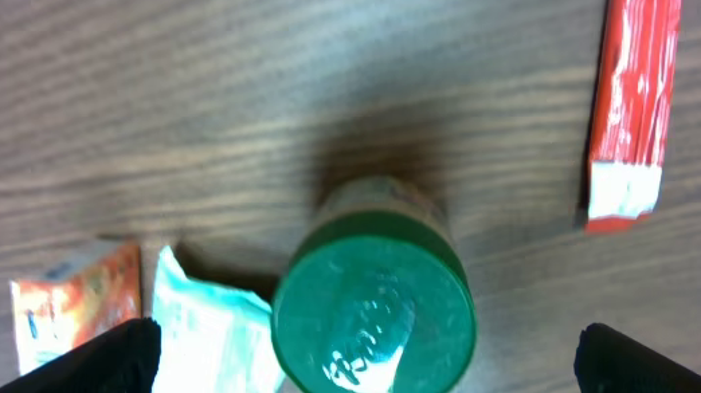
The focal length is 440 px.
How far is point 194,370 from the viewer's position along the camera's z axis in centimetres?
22.1

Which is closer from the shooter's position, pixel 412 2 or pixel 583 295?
pixel 412 2

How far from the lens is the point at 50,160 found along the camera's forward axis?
22.3 centimetres

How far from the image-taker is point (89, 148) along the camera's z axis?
0.219m

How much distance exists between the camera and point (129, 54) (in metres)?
0.205

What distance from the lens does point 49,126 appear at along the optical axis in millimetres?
218

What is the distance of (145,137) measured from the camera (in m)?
0.215

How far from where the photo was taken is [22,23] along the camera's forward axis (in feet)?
0.676

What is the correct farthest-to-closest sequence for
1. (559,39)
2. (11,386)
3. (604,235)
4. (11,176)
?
(11,176) → (604,235) → (559,39) → (11,386)

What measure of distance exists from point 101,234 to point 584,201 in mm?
244

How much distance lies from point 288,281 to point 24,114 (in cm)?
17.6

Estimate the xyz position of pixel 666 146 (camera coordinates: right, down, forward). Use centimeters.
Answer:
(14.7, -2.3, 19.3)

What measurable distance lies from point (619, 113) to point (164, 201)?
0.711 feet

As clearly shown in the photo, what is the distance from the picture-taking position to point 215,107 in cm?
20.8

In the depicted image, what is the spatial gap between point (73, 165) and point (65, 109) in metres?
0.028

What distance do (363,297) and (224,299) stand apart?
10.2cm

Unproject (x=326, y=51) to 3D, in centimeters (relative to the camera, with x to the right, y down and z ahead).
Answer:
(-1.0, -6.6, 19.6)

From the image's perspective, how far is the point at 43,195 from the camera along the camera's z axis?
228 mm

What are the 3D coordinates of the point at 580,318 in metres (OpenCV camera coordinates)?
(0.119, 0.063, 0.219)

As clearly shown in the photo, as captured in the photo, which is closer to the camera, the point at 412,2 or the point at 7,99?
the point at 412,2

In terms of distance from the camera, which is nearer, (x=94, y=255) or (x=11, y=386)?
(x=11, y=386)

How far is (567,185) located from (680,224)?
5.9 cm

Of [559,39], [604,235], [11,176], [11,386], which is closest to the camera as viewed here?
[11,386]
